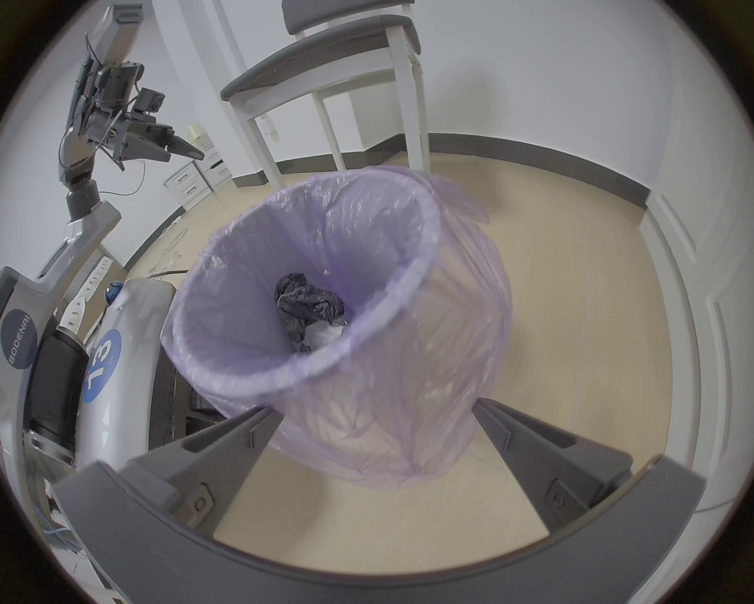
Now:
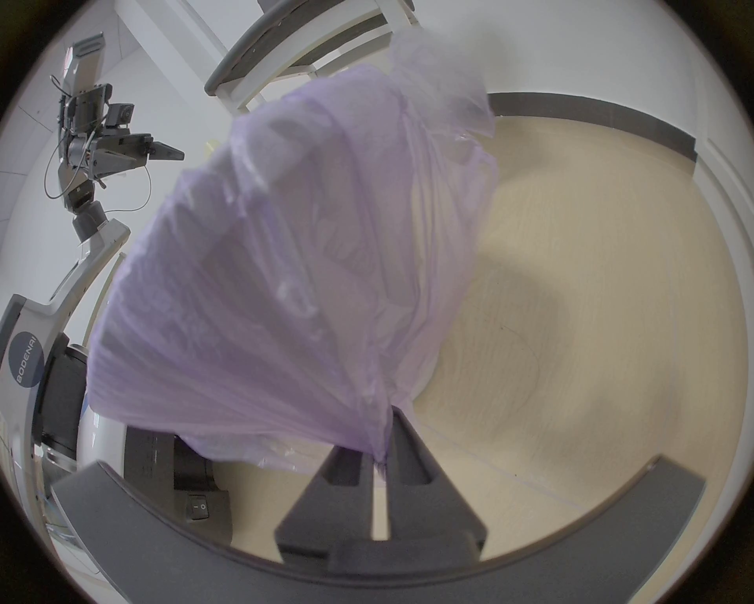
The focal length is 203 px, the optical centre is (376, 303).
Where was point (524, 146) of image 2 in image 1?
[486, 190]
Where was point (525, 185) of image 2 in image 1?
[479, 228]
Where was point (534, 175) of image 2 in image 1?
[488, 219]
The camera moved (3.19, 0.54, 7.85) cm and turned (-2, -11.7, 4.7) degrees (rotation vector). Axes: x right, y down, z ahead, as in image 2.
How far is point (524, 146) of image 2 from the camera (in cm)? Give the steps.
Match in image 1: (486, 190)
Lens distortion: too large to triangulate
Depth ≈ 36.4 cm
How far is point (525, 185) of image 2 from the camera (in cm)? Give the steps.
Match in image 1: (479, 228)
Lens distortion: too large to triangulate
Depth ≈ 29.7 cm
